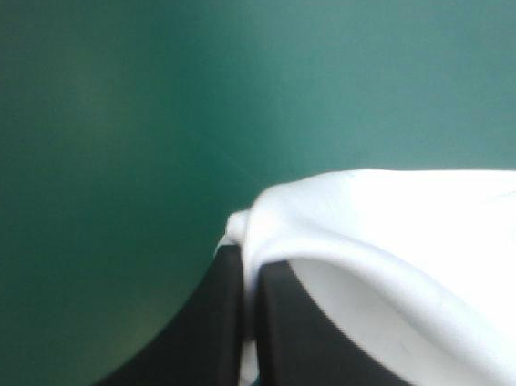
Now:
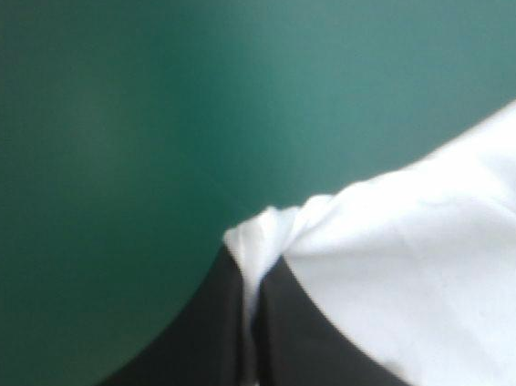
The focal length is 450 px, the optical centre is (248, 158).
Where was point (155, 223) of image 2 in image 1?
[153, 180]
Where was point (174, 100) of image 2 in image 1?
[164, 66]
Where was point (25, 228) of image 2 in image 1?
[36, 190]
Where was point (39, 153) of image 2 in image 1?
[43, 121]
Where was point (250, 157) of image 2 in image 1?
[237, 117]
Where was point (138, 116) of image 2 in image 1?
[131, 83]
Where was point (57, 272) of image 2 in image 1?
[69, 227]
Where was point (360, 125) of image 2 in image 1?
[337, 82]
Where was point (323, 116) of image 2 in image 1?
[302, 75]
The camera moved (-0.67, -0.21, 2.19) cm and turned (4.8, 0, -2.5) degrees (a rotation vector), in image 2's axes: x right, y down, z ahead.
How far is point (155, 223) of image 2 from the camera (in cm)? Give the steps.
Same point in image 1: (153, 180)
Lens distortion: small
Without the rotation = (153, 180) rotated by (-4.8, 0, 2.5) degrees = (151, 214)
Shift in y = 214 − 223 = -9 px, too small to triangulate
Depth by eye ≈ 23.2 cm
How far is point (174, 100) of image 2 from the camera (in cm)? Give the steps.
Same point in image 1: (164, 66)
Lens distortion: small
Without the rotation = (164, 66) rotated by (-4.8, 0, 2.5) degrees = (168, 101)
Shift in x = 168 − 174 = -6 px, too small to triangulate
Depth by eye ≈ 25.0 cm
